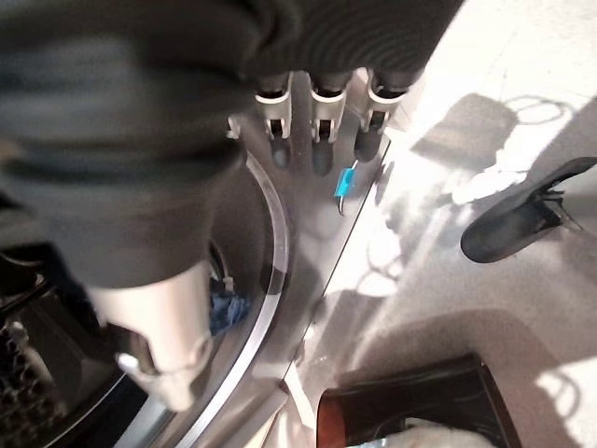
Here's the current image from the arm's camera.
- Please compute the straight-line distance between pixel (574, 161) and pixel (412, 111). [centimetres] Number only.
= 24.5
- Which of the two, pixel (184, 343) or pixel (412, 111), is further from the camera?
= pixel (412, 111)
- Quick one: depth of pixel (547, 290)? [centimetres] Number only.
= 45.1
